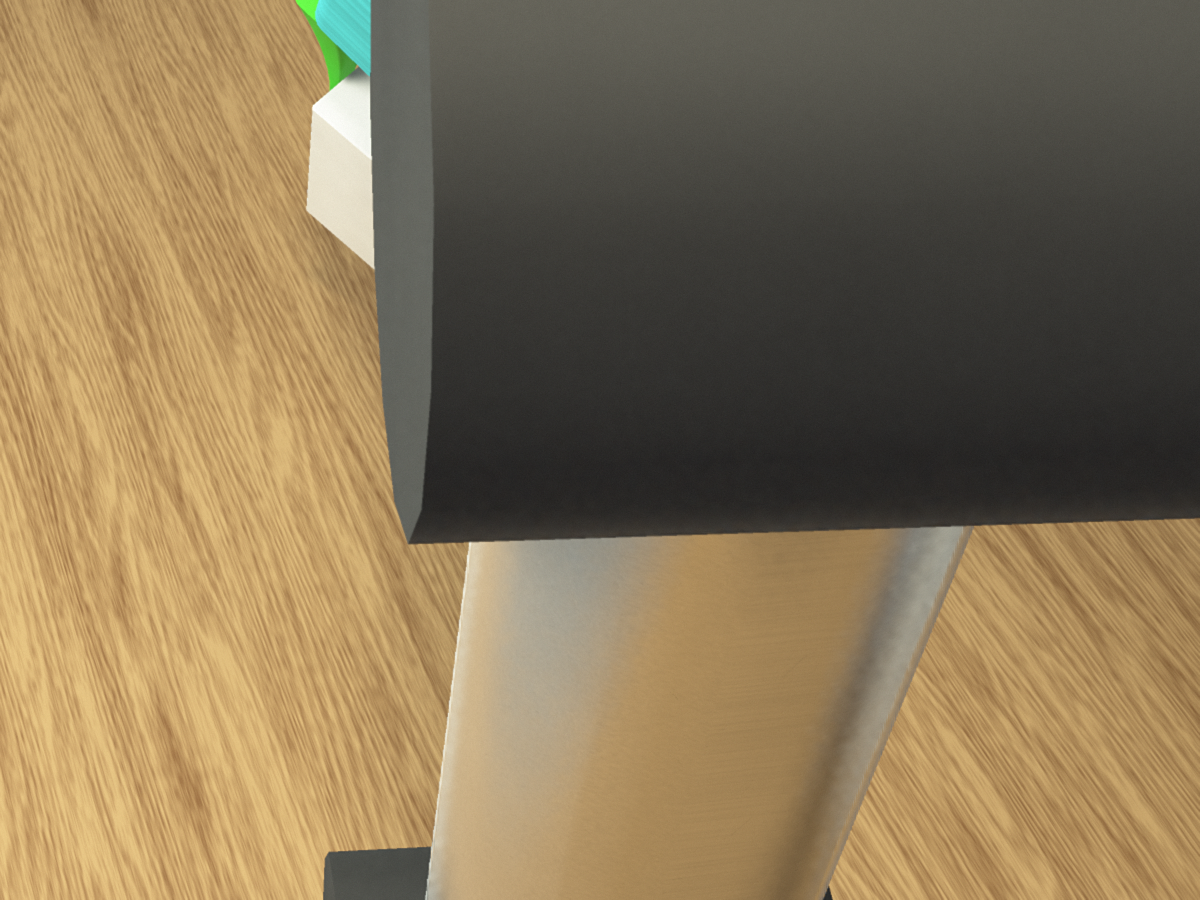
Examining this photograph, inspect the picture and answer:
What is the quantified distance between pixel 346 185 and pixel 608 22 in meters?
0.745

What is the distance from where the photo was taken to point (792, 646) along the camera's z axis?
39.1 centimetres

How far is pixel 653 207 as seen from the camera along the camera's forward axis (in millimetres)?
303

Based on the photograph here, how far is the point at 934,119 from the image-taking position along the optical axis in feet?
1.009

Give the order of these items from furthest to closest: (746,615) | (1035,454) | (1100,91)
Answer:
1. (746,615)
2. (1035,454)
3. (1100,91)

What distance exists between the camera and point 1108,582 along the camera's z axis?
1.023m

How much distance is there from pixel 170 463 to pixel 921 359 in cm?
75.3

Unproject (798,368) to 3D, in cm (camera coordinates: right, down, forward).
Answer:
(2.4, -1.0, 31.5)

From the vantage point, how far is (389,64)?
14.12 inches

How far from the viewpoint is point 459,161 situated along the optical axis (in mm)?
299

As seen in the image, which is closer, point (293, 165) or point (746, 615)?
point (746, 615)

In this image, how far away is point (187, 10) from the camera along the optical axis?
133.2 centimetres

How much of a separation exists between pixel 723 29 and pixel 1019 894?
63.2 cm

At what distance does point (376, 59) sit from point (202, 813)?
1.799ft

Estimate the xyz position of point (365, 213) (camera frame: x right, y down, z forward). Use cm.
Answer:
(-9.4, -9.5, 104.3)

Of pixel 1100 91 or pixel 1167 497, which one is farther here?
pixel 1167 497

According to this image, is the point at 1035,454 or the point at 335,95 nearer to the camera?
the point at 1035,454

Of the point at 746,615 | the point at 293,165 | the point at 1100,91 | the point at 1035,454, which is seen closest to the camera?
the point at 1100,91

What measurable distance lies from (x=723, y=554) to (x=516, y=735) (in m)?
0.083

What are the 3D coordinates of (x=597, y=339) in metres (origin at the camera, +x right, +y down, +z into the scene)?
(0.000, -0.013, 0.309)

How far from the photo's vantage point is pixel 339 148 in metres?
1.017

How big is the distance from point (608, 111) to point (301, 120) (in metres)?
0.972

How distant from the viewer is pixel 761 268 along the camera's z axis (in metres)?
0.308
